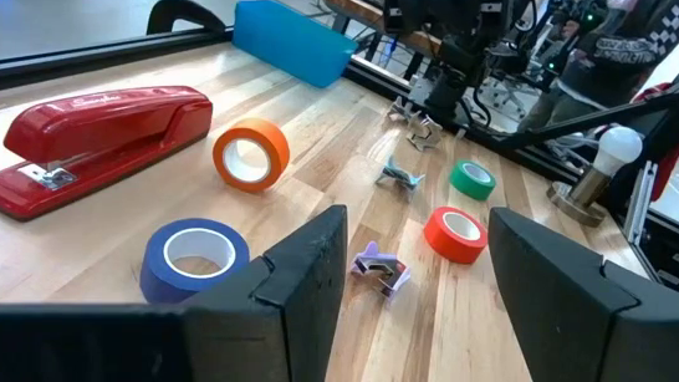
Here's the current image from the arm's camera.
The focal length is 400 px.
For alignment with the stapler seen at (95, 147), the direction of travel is left.
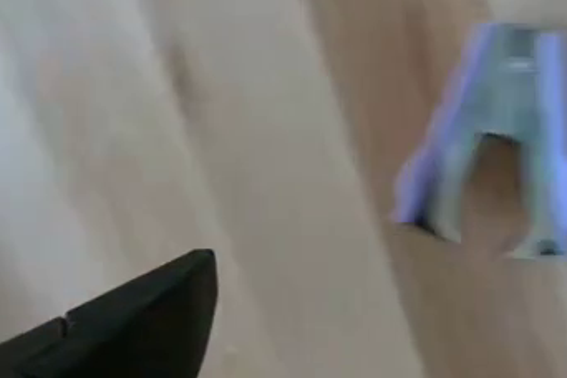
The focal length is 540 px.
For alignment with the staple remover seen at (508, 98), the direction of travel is right.
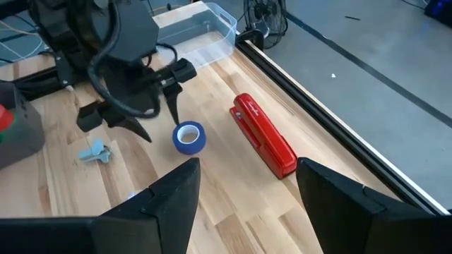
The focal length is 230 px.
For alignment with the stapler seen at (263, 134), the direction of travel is right.
